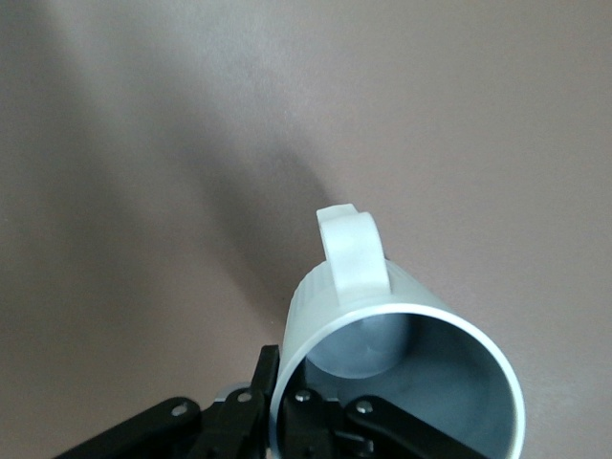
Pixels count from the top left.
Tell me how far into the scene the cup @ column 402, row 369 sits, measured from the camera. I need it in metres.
0.192 m
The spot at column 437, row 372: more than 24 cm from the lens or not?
nope
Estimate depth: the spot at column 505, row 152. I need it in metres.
0.236 m
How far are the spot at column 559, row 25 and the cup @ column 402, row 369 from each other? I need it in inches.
9.3 in
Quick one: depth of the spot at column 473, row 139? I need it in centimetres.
23.8 cm
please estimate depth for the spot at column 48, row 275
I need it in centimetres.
25.8 cm
